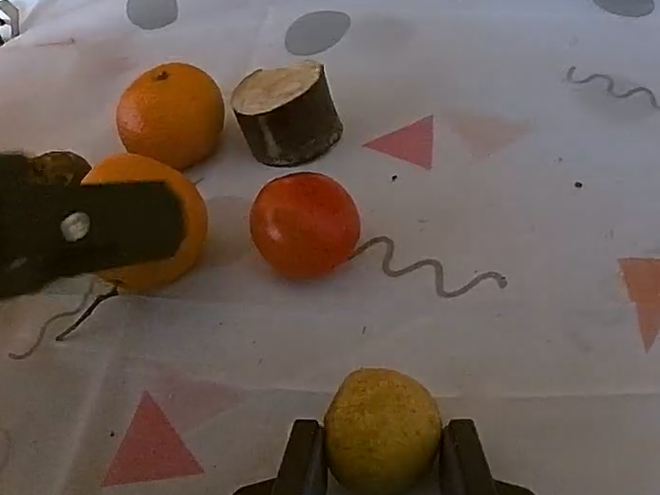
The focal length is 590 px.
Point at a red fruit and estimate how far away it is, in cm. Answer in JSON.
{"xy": [307, 223], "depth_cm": 15.0}
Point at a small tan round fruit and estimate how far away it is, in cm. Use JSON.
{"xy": [381, 417], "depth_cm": 11.0}
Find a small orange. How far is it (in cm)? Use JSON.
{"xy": [168, 115], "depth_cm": 18.1}
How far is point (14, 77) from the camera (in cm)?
26.1
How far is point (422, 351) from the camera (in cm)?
14.2
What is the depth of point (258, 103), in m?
0.183
